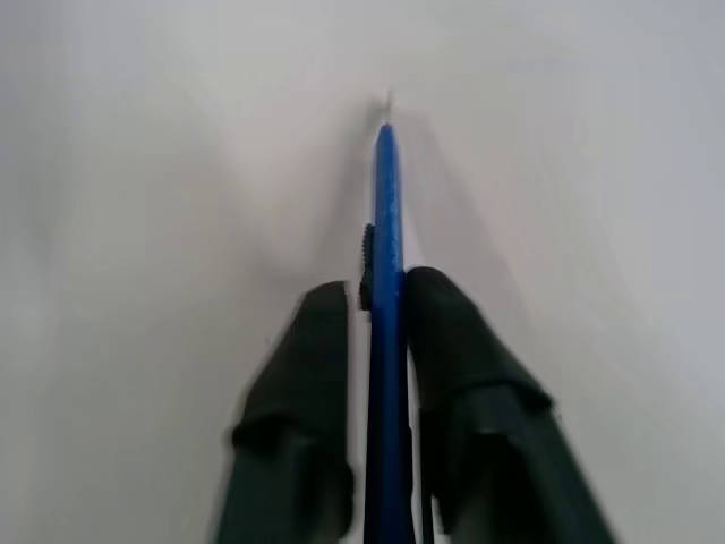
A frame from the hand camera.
dist the spot at pixel (x=395, y=413) to the slim blue cutter at (x=386, y=273)	3 cm.
dist the spot at pixel (x=366, y=245) to the spot at pixel (x=229, y=159)	5 cm.
dist the spot at pixel (x=486, y=235) to the spot at pixel (x=349, y=477)	9 cm.
the slim blue cutter at (x=386, y=273) observed depth	9 cm.
closer to camera (the spot at pixel (x=486, y=235) vs the spot at pixel (x=395, y=413))	The spot at pixel (x=395, y=413).
sensor-to-spot at pixel (x=229, y=159) distance	13 cm.
the spot at pixel (x=429, y=312) z-depth	8 cm.
